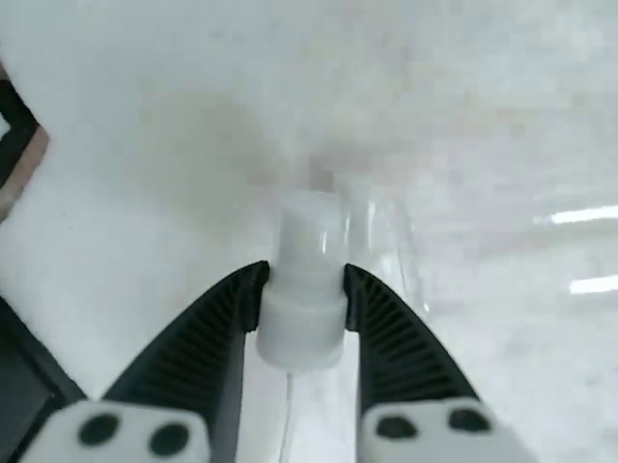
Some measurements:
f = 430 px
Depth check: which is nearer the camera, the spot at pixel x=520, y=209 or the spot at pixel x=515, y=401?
the spot at pixel x=520, y=209
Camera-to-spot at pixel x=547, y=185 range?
about 145 millimetres
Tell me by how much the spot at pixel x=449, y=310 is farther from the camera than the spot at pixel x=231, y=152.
about 25 millimetres
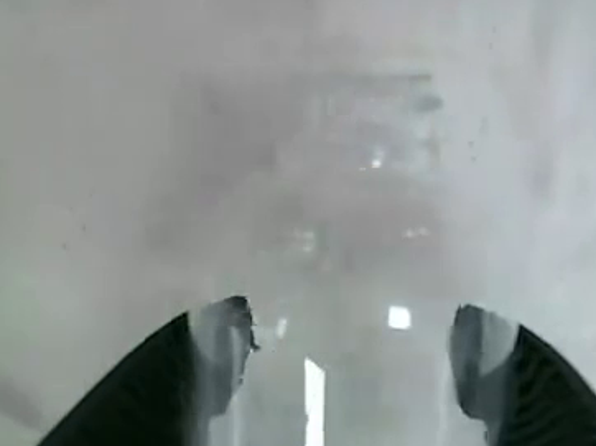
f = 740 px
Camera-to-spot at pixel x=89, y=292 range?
about 149 millimetres
